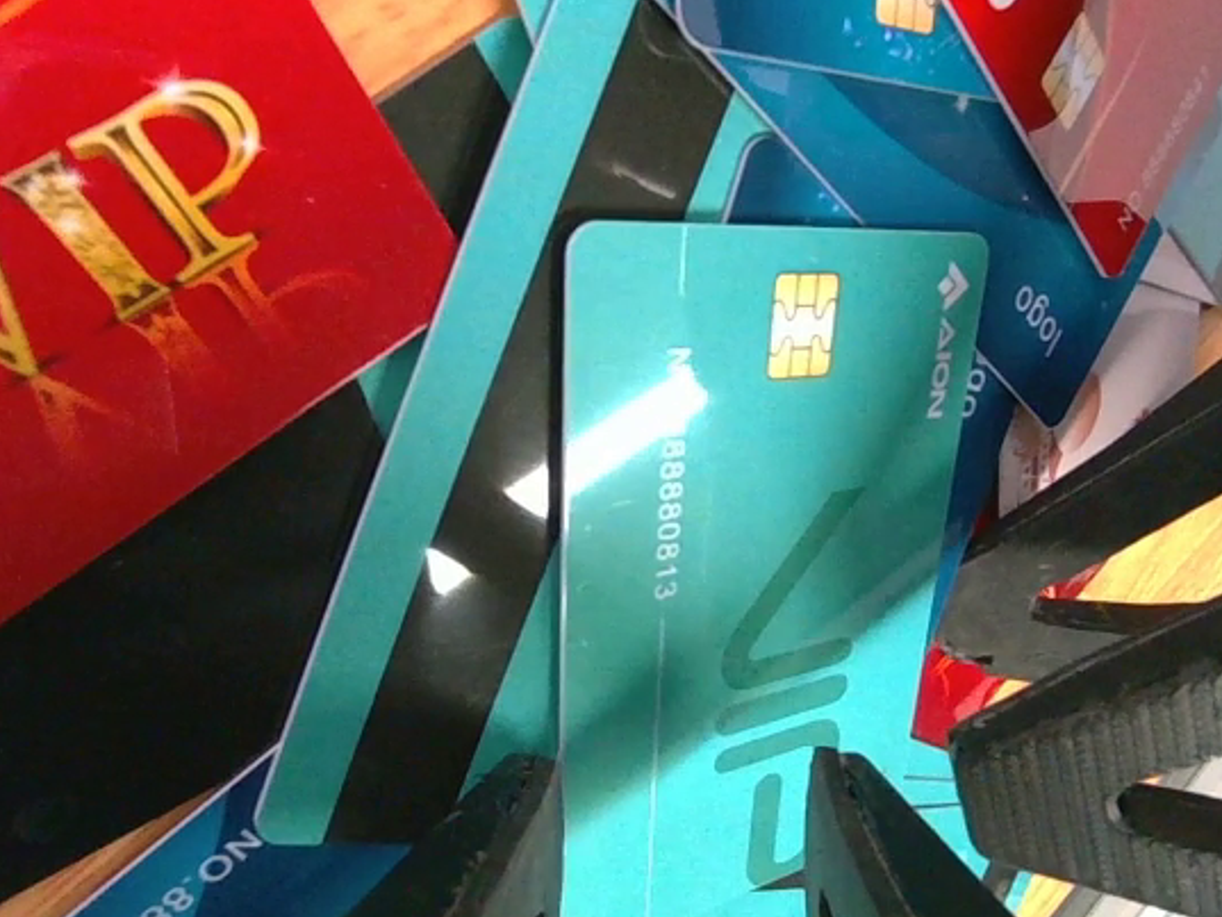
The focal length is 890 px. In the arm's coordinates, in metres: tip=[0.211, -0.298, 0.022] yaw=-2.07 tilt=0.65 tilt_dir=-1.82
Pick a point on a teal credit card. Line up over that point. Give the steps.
Teal credit card: pixel (768, 376)
Going straight down, the gripper lands at: (643, 764)
Error right in the image ~ 0.014 m
Error up in the image ~ 0.044 m
Image right, in the arm's axes = (cos(yaw), sin(yaw)) = (cos(-2.07), sin(-2.07)) = (-0.479, -0.878)
Image up, in the arm's axes = (-sin(yaw), cos(yaw)) = (0.878, -0.479)
Move = error right * image right + error up * image up = 0.014 * (-0.479, -0.878) + 0.044 * (0.878, -0.479) = (0.032, -0.033) m
Goal = tip + move = (0.211, -0.298) + (0.032, -0.033) = (0.243, -0.331) m
Distance to move = sqrt(0.032**2 + (-0.033)**2) = 0.046 m
Lined up before the move (within 0.02 m)? 0.046 >= 0.02, so no
